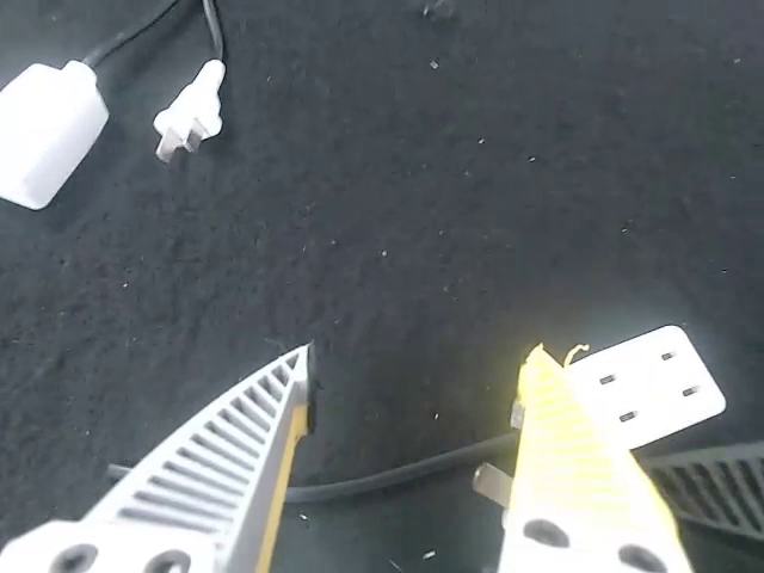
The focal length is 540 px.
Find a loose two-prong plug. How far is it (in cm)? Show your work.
Pixel: (185, 114)
Endpoints: (176, 97), (217, 134)
Size in pixels = √((217 - 176)² + (134 - 97)²) = 55 px
Actual size ≈ 2.1 cm
Distance from the camera = focal length · actual size / size in pixels = 540 · 2.1 / 55 = 20.6 cm
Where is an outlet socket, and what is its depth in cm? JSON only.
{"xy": [48, 114], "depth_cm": 19.2}
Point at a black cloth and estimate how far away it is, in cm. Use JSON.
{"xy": [478, 179], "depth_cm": 22.2}
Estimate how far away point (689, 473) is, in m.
0.113
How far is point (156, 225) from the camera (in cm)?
20.2
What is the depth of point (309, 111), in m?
0.232
